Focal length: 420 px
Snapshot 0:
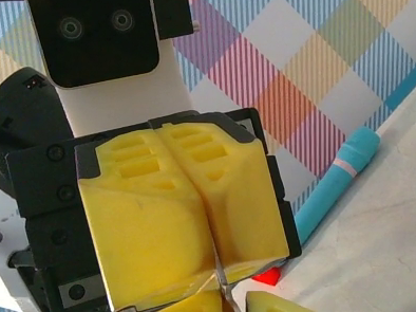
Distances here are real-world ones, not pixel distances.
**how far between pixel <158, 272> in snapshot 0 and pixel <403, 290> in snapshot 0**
14.9 inches

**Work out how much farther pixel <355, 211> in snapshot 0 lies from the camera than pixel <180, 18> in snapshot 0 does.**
15.0 inches

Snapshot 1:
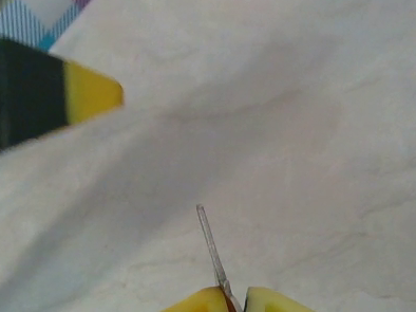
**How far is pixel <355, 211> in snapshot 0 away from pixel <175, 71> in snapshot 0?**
17.4 inches

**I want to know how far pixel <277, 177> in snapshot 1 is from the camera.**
16.4 inches

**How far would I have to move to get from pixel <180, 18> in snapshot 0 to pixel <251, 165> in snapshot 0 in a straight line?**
3.3 inches

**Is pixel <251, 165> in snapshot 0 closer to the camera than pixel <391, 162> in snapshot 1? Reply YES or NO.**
YES

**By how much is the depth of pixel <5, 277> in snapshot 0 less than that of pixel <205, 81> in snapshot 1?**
10.4 inches

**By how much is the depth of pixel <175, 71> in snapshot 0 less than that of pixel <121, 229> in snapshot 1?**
11.6 inches

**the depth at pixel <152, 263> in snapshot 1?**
16.5 inches

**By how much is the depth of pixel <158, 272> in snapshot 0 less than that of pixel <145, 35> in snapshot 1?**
22.5 inches

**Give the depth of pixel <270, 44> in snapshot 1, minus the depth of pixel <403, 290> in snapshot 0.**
5.5 inches

